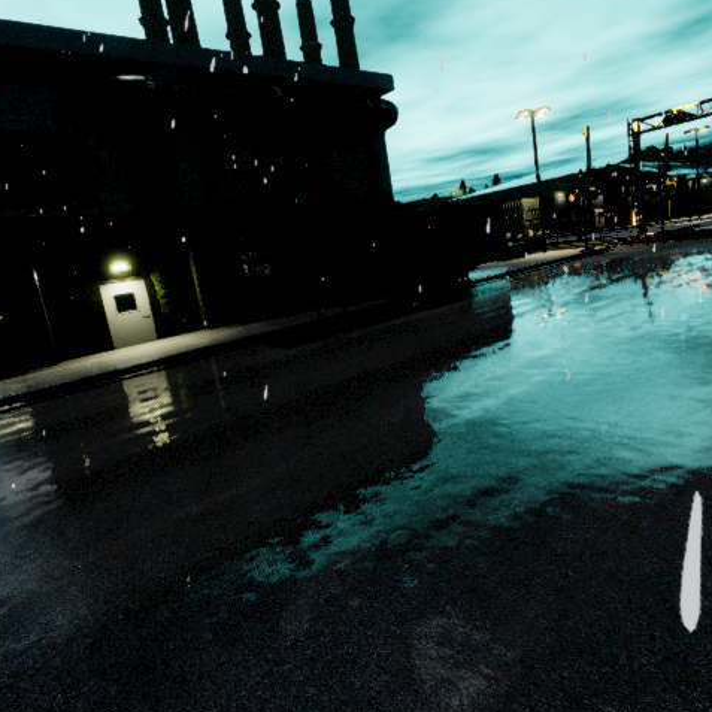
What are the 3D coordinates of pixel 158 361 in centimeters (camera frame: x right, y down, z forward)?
(-576, 12, 1462)

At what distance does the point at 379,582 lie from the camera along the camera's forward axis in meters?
3.93

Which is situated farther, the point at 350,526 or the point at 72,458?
the point at 72,458

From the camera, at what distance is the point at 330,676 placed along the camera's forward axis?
10.5ft

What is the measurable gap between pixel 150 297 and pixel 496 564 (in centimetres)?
1790

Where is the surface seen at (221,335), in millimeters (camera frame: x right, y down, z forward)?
(-4812, -816, 17731)

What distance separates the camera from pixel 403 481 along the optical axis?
5.44m

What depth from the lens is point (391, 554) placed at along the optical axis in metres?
4.25

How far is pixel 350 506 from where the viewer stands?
16.8 ft

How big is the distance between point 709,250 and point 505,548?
2491cm

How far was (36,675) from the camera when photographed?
374 cm

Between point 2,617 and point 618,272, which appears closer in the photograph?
point 2,617

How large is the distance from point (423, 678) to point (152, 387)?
10.8 m

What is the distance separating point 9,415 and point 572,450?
12.4 m

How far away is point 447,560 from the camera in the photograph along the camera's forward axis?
4.03 m

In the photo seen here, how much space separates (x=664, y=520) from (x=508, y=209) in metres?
35.8

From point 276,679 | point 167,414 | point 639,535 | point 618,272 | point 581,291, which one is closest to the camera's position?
point 276,679

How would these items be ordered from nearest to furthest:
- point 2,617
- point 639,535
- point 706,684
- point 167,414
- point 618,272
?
point 706,684 < point 639,535 < point 2,617 < point 167,414 < point 618,272

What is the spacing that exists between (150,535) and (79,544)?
0.77m

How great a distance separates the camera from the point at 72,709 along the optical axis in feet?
11.1

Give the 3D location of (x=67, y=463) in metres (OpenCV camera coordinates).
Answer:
(-4.48, 1.65, 7.98)

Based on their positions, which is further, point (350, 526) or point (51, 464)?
point (51, 464)

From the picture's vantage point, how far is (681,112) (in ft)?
102
